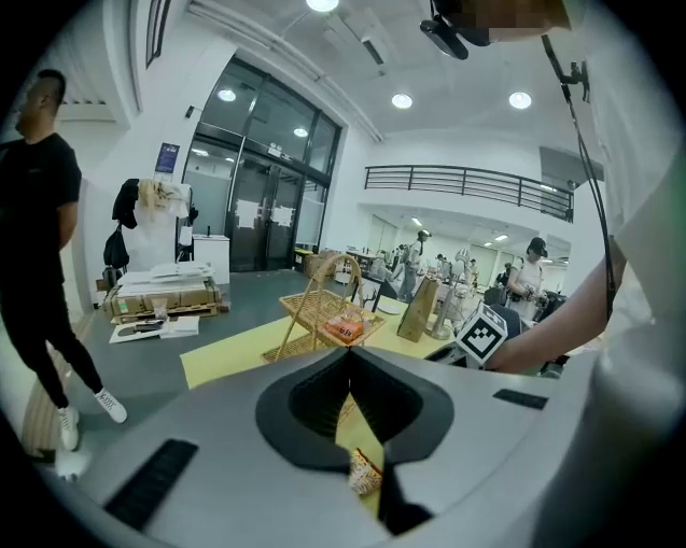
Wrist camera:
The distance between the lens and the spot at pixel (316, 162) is 3.78 m.
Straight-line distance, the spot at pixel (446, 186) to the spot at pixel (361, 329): 4.81 m.
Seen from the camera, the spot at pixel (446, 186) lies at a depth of 3.52 m.
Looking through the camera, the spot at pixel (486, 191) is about 2.95 m away.
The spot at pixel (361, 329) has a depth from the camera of 0.30 m.
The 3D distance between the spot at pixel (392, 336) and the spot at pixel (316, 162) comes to 4.59 m.
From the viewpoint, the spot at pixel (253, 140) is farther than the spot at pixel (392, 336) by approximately 1.66 m.
